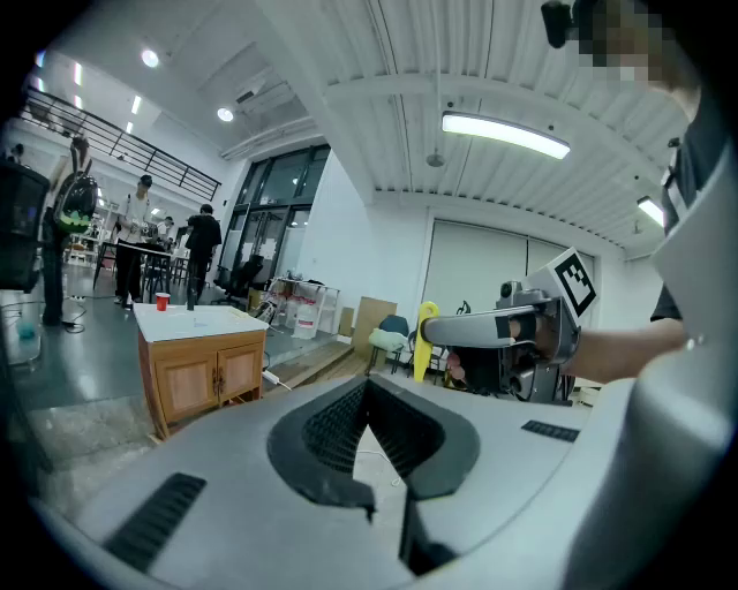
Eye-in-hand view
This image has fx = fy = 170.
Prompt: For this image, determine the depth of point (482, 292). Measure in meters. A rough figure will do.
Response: 2.58 meters

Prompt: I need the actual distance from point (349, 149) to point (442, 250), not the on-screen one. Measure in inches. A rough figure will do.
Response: 81 inches

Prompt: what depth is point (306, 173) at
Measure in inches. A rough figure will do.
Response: 156 inches

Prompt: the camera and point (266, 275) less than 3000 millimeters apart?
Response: no

